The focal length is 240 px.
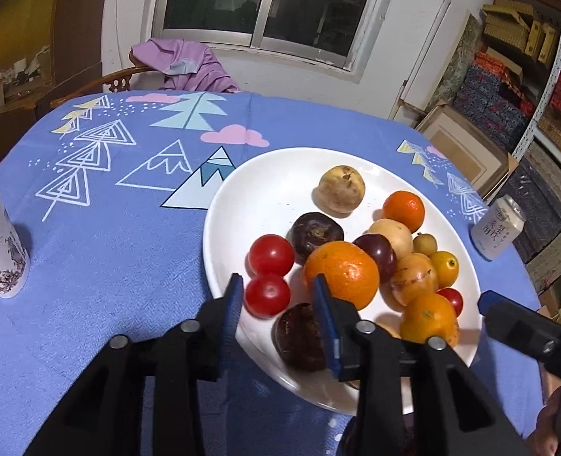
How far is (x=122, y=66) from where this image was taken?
82.1cm

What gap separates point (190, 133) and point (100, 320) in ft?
0.788

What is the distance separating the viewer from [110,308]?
0.127 metres

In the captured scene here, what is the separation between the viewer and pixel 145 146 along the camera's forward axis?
24.3 cm

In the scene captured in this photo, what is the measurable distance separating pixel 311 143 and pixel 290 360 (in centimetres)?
28.5

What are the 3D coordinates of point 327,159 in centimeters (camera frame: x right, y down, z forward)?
(5.1, -7.4, 25.3)

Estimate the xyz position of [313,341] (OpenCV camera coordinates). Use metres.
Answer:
(0.018, 0.060, 0.118)

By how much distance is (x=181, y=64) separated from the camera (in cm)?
68.7

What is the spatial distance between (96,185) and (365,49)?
4.598 feet

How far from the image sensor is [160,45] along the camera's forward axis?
64.7 centimetres

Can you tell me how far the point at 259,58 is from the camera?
981 mm

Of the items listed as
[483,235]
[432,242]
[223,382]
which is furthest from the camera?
[483,235]

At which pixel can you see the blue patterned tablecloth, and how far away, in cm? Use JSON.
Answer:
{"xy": [104, 258], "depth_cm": 14.9}

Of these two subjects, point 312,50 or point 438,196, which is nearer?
point 438,196

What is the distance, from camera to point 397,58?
39.12 inches

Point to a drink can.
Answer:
(498, 234)

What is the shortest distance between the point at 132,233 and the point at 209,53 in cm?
86.1

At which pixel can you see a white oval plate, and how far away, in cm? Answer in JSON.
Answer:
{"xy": [265, 175], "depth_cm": 21.4}

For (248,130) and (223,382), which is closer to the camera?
(223,382)

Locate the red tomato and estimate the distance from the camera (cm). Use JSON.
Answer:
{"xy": [267, 296], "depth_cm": 13.0}

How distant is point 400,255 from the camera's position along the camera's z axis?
0.180 m
